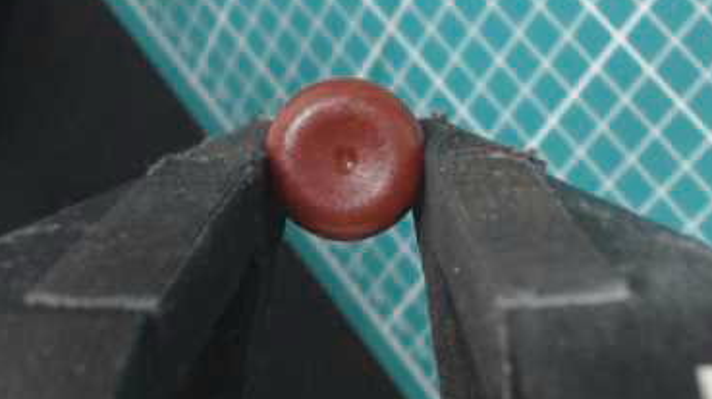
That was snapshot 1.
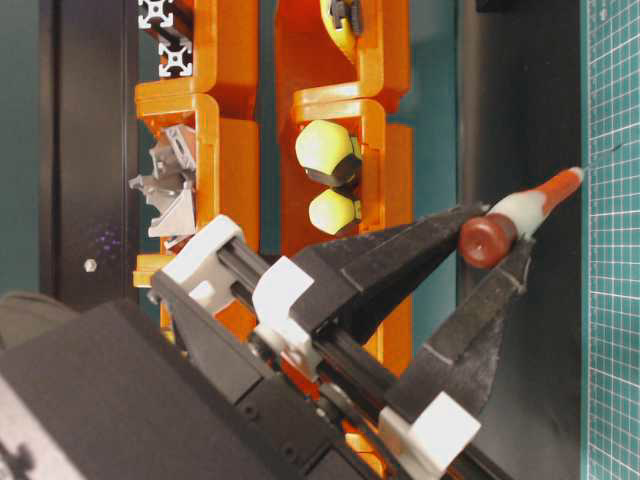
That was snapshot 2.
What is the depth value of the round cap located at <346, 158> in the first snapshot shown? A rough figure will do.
14 cm
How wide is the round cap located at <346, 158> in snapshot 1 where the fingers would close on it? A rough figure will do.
2 cm
